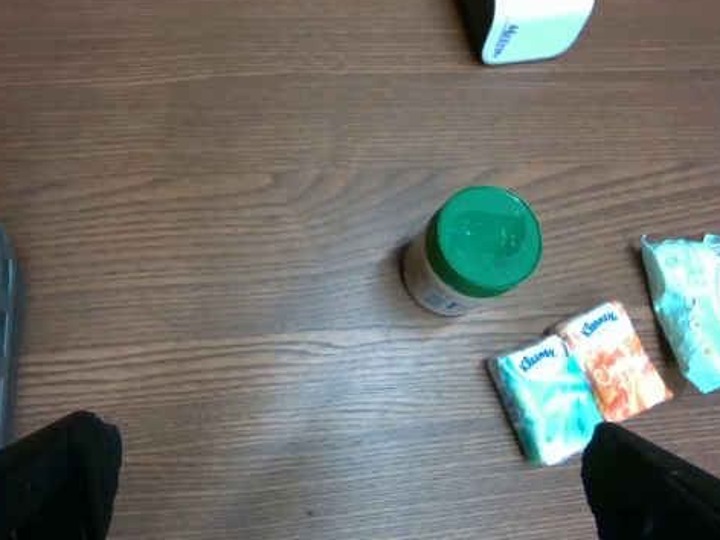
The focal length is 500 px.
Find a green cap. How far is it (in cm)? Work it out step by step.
Location: (485, 232)
Endpoints: (445, 281), (524, 202)
Size in the image = √((524 - 445)² + (281 - 202)²) = 112 px
Real size ≈ 6.9 cm
Depth = focal length × real size / size in the image = 500 × 6.9 / 112 = 30.8 cm
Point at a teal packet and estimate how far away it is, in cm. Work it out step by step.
Location: (539, 379)
Endpoints: (525, 347), (570, 454)
Size in the image = √((570 - 525)² + (454 - 347)²) = 116 px
Real size ≈ 7.3 cm
Depth = focal length × real size / size in the image = 500 × 7.3 / 116 = 31.5 cm
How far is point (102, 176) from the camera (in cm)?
35.9
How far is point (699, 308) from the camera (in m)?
0.361
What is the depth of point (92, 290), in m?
0.335
